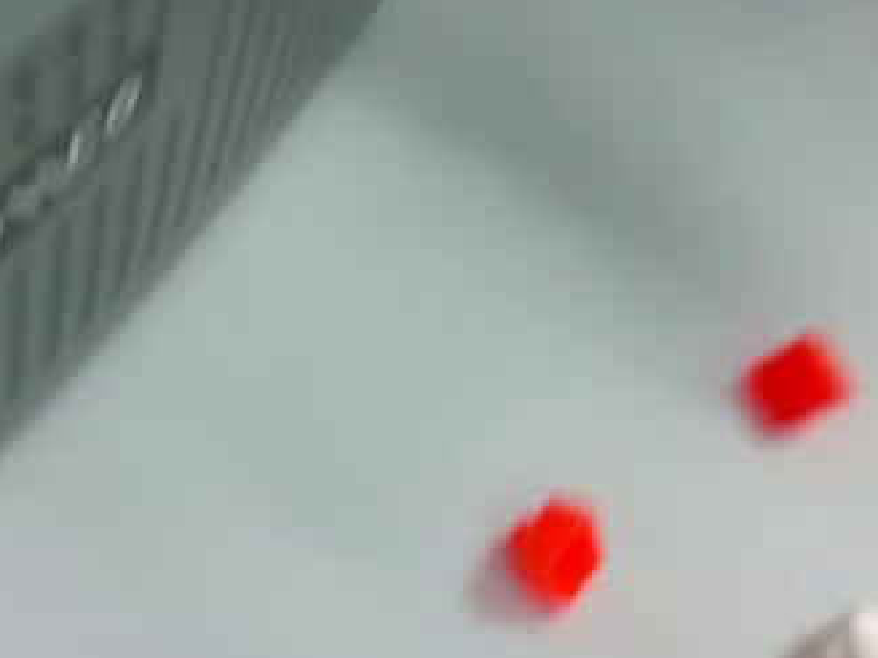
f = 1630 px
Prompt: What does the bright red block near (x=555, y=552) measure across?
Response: The bright red block near (x=555, y=552) measures 0.017 metres across.

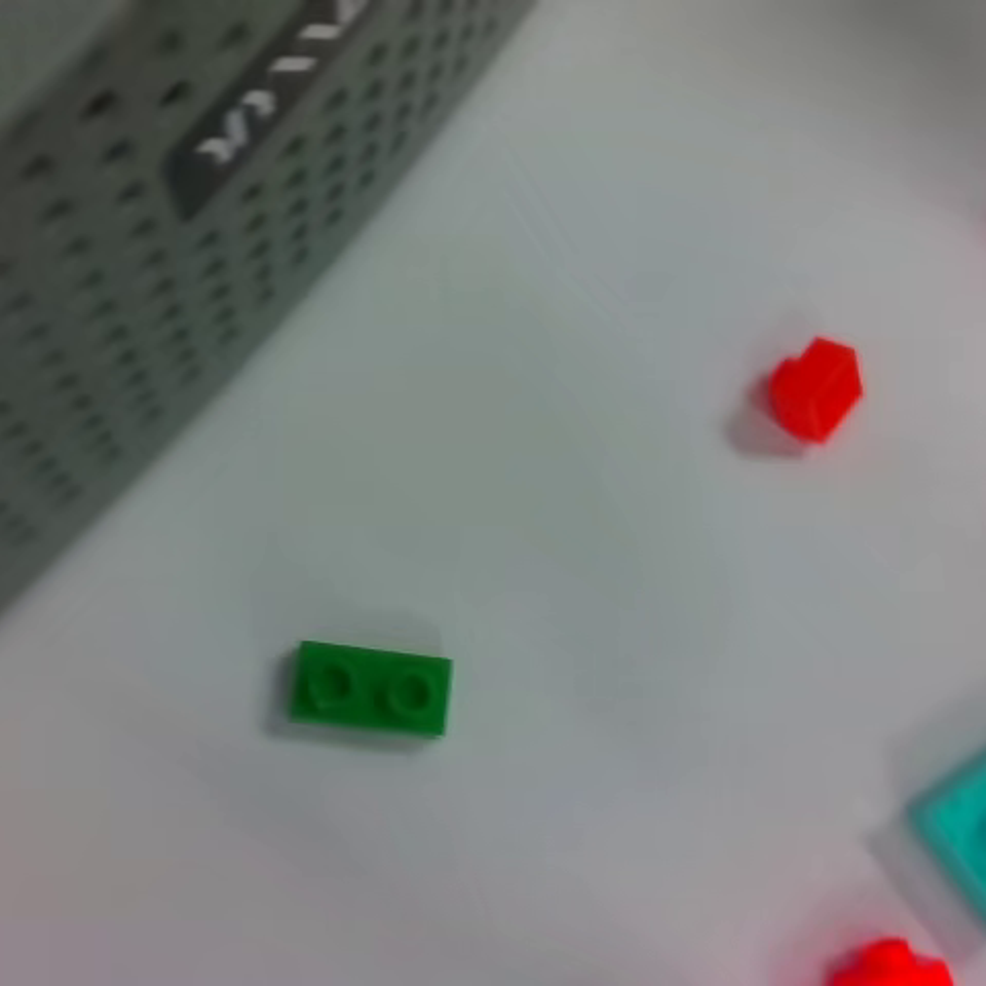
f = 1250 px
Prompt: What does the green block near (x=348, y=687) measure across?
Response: The green block near (x=348, y=687) measures 0.016 metres across.

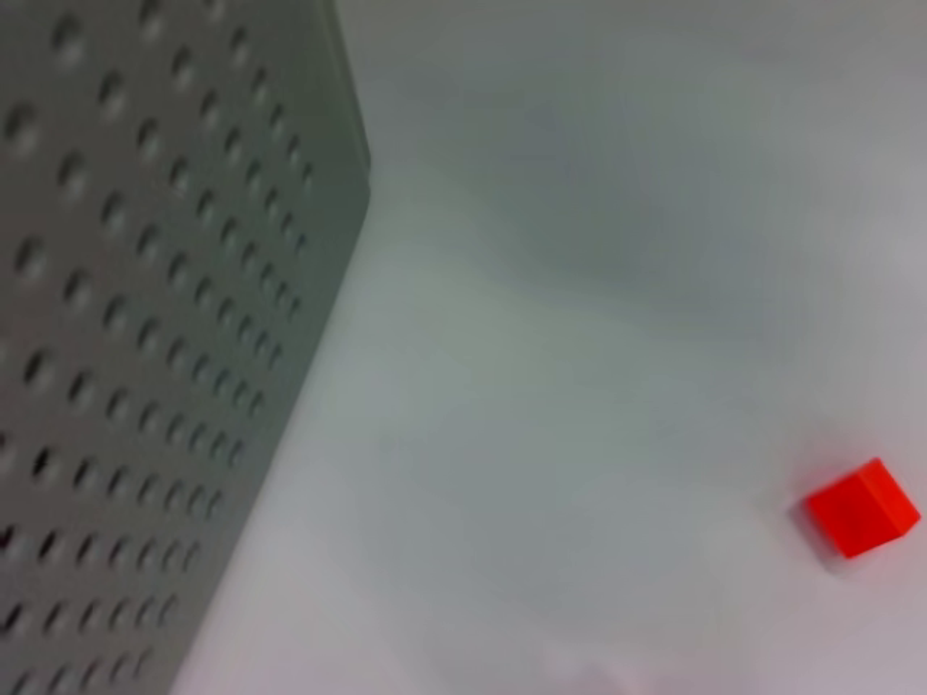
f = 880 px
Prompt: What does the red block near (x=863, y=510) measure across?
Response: The red block near (x=863, y=510) measures 0.018 metres across.

